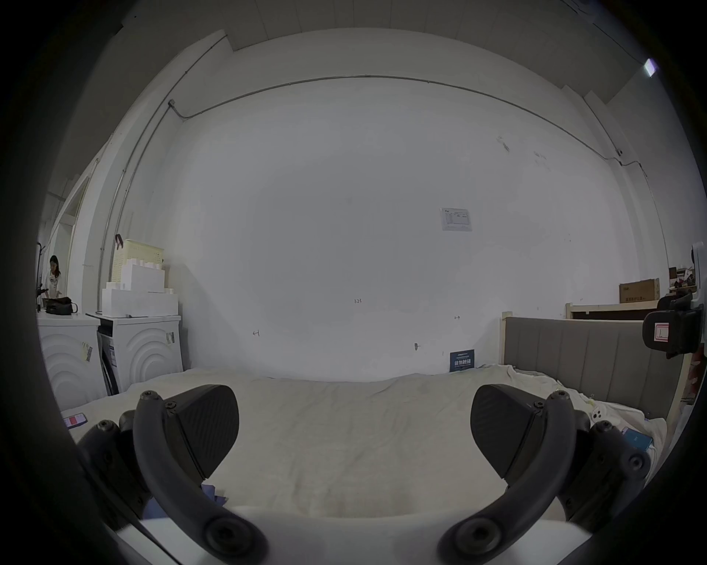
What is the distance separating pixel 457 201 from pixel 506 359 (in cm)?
108.6

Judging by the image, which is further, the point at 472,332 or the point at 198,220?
the point at 198,220

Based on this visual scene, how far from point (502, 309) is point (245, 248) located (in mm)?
1770

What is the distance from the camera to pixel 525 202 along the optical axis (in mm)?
1243

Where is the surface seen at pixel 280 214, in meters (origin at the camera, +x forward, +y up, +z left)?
(1.279, 0.457, 0.491)

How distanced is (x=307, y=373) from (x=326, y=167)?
137.2 centimetres

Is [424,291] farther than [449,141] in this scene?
No

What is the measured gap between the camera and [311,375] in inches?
45.87

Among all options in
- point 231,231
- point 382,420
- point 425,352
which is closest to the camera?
point 382,420

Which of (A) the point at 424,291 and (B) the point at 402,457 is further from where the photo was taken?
(A) the point at 424,291

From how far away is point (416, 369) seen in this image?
3.787 feet

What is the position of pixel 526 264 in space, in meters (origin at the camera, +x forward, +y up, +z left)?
(1.193, 0.137, -1.270)

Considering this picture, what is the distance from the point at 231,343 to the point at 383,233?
1216mm

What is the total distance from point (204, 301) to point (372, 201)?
134.8cm

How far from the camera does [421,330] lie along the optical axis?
1.181 meters

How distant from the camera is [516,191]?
1.254 metres

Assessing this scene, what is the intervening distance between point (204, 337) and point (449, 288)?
1.684m

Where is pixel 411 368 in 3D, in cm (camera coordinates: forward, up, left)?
(115.6, -51.1, -34.6)

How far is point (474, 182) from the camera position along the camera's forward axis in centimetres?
126.9

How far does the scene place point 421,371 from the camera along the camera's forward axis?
1.152 m

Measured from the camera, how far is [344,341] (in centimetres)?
118.5

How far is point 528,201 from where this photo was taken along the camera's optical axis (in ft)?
4.074

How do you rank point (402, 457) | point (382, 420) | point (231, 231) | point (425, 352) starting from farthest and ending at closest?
point (231, 231) > point (425, 352) > point (382, 420) > point (402, 457)
